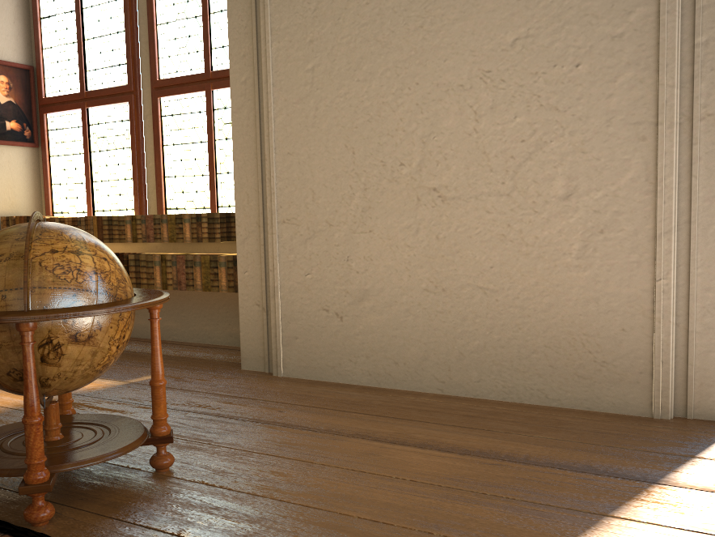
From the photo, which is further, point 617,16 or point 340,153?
point 340,153

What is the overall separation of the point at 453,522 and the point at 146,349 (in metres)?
5.22

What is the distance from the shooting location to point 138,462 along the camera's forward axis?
410cm

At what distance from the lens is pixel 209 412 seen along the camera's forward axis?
5.11 metres

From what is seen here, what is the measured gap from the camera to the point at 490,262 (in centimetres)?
522

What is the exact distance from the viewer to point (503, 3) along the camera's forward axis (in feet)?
16.5

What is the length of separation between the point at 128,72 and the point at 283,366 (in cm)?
408

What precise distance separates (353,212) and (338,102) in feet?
2.89

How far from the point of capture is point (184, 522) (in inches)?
128

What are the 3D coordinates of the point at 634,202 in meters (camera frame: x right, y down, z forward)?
(1.80, -0.43, 4.71)

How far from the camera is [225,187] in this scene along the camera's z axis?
7.61m

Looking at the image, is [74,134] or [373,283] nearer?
[373,283]

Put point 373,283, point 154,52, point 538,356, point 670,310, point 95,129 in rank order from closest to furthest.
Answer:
point 670,310, point 538,356, point 373,283, point 154,52, point 95,129

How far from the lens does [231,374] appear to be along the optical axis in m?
6.34

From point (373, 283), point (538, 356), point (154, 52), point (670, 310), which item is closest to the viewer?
point (670, 310)

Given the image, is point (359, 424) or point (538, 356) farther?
point (538, 356)

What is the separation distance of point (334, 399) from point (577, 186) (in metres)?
2.32

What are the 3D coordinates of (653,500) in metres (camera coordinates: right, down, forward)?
(1.41, 1.10, 3.40)

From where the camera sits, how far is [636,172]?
469 cm

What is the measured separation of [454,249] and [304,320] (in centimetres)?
148

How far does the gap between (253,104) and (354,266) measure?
1.73 meters

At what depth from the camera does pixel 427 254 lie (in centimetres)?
545

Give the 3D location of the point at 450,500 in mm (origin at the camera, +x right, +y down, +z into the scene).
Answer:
(448, 1123, 3452)
